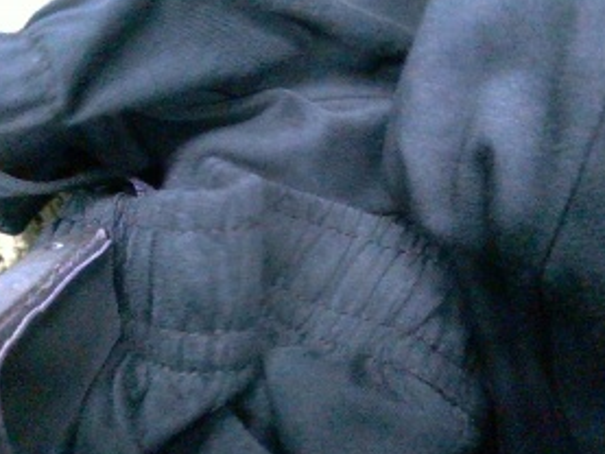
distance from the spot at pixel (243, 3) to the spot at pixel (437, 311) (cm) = 7.2
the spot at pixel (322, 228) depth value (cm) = 8.9
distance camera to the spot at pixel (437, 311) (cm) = 8.4
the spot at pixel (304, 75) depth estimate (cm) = 10.3
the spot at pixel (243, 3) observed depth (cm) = 9.6
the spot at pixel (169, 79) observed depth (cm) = 9.5
